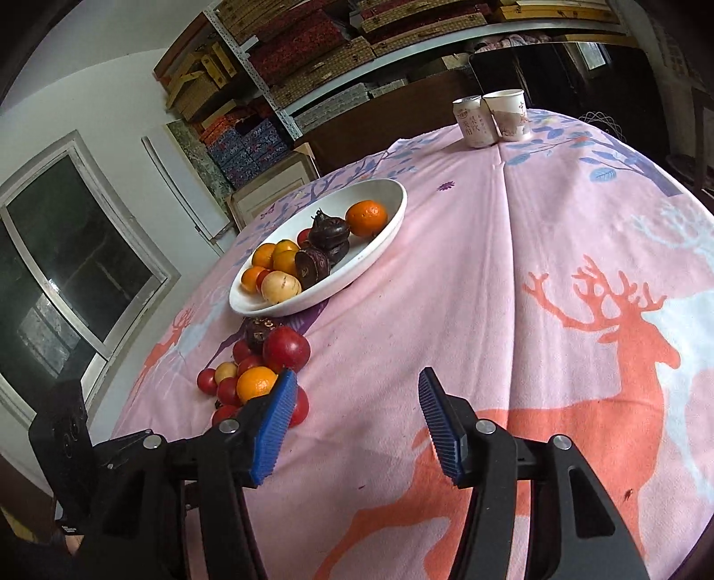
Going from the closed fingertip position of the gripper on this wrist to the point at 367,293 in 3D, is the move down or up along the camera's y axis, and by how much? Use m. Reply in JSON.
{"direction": "up", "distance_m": 0.046}

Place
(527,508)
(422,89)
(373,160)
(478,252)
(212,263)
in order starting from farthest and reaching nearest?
1. (212,263)
2. (422,89)
3. (373,160)
4. (478,252)
5. (527,508)

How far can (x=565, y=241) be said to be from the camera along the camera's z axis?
0.542 ft

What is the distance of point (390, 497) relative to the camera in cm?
11.4

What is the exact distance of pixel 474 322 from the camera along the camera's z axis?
168mm

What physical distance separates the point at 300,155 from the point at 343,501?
4.604ft

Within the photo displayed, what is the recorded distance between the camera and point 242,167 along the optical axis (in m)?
1.45

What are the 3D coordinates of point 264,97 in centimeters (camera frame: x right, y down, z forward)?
(-47.9, -105.2, 104.2)

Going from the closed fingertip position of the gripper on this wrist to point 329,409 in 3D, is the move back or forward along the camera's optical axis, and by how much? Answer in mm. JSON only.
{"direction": "forward", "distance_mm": 49}

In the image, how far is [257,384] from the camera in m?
0.19

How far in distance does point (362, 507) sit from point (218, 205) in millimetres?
1796

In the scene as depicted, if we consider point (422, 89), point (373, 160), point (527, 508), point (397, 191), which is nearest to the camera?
point (527, 508)

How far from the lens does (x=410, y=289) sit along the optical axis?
22.4 centimetres

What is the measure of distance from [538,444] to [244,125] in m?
1.87

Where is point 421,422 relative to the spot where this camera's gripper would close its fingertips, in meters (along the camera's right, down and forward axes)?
(0.033, 0.028, 0.010)

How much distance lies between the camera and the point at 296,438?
0.17m

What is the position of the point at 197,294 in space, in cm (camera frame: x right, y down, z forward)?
(-35.4, -2.2, 52.6)

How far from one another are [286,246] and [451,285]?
0.694 ft

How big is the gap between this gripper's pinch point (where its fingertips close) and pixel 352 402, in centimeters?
5.3

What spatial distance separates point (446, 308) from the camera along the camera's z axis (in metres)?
0.19

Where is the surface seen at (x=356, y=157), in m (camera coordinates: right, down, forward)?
(-0.012, -0.707, 1.190)

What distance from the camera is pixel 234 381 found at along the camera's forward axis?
0.22 meters

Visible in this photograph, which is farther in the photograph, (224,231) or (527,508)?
(224,231)

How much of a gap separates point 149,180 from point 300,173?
89.7cm

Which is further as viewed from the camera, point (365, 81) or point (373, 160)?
point (365, 81)

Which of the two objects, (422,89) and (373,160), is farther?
(422,89)

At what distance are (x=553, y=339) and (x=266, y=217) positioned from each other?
29.40 inches
